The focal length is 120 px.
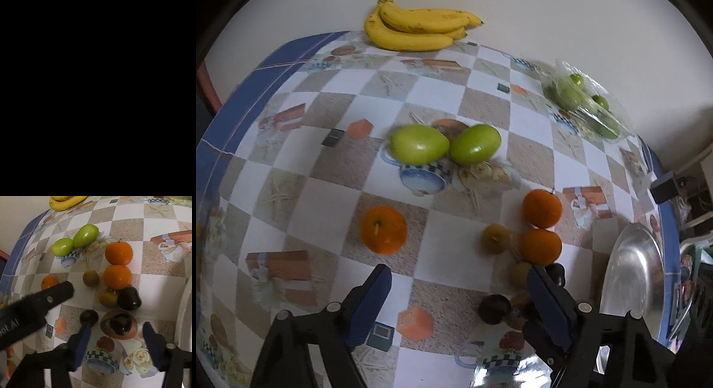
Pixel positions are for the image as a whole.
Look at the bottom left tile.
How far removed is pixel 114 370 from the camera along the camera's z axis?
0.13 metres

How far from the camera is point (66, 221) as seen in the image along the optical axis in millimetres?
286

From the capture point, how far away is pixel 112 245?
0.14 m

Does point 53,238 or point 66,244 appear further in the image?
point 53,238

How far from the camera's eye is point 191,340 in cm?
9.2

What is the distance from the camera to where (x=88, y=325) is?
0.352 ft

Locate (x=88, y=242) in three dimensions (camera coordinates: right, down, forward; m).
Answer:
(-0.017, -0.091, 0.194)

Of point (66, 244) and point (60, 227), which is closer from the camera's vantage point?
point (66, 244)

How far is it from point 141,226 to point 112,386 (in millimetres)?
267

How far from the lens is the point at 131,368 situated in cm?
11.9

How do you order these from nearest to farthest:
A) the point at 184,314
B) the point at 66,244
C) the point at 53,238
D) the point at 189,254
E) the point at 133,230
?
the point at 184,314
the point at 189,254
the point at 133,230
the point at 66,244
the point at 53,238

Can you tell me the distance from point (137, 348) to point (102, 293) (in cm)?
8.5

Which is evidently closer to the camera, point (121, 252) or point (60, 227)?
point (121, 252)

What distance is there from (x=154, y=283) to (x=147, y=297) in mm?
22

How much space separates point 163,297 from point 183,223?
153mm

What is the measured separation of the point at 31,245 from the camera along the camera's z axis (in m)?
0.35

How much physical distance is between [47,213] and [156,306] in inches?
23.29

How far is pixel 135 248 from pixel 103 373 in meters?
0.20

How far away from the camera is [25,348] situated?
0.23 metres

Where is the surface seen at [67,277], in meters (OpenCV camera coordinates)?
(-0.055, -0.027, 0.212)

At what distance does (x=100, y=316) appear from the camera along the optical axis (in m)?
0.16

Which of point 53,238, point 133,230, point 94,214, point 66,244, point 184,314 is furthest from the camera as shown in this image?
point 53,238

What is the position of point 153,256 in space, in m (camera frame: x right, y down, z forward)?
(0.083, -0.053, 0.147)
